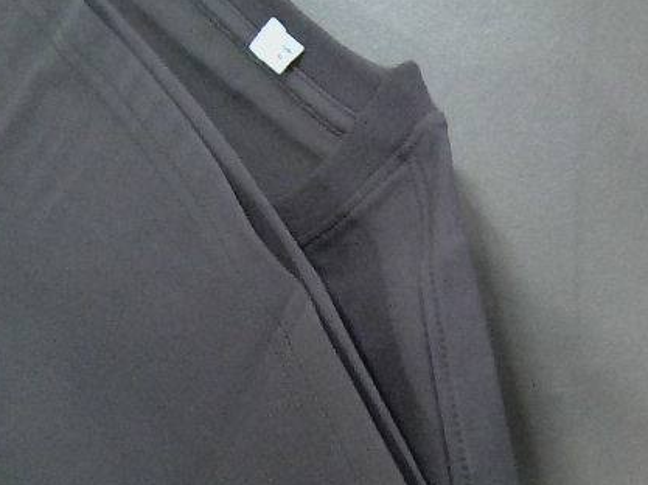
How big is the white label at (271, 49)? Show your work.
Physical size ≈ 1.3 cm
Endpoints: (261, 60), (288, 33)
Size in the image = √((288 − 261)² + (60 − 33)²) = 38 px
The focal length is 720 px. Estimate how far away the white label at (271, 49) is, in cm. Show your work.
Distance = focal length × physical size / size in the image = 720 × 1.3 / 38 = 24.6 cm
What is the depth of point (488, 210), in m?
0.232
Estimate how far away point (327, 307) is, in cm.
22.7
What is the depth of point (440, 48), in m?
0.237
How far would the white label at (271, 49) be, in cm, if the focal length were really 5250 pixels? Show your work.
Distance = focal length × physical size / size in the image = 5250 × 1.3 / 38 = 179.6 cm
